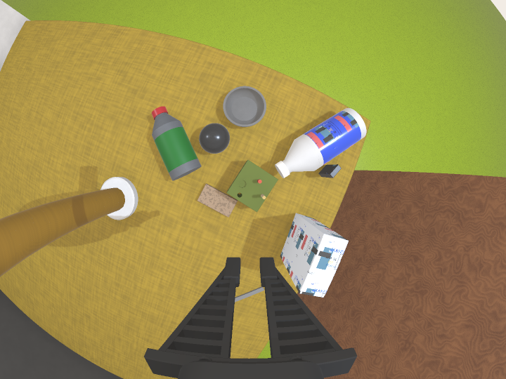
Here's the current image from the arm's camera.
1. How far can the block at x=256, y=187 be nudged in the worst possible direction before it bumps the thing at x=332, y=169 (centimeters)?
9
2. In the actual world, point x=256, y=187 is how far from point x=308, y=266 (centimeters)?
16
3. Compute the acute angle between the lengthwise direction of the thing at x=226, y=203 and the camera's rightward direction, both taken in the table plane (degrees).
29
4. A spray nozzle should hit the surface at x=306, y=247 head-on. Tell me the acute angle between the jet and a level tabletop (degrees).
0
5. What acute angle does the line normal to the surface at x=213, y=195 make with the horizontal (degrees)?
90
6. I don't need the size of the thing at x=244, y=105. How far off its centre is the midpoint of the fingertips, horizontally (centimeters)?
19
